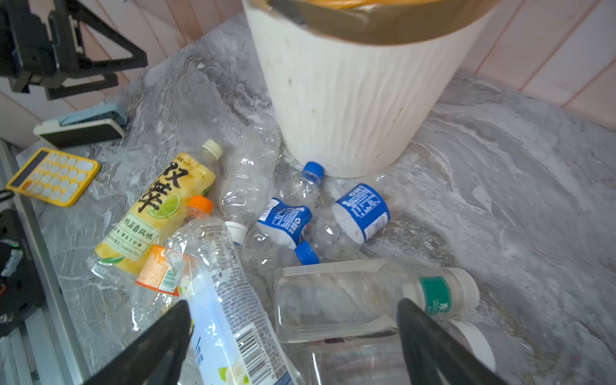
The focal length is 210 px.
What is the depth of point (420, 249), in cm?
27.2
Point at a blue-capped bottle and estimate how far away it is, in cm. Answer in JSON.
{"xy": [345, 223], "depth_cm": 25.1}
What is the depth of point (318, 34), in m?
0.152
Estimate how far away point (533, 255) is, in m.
0.256
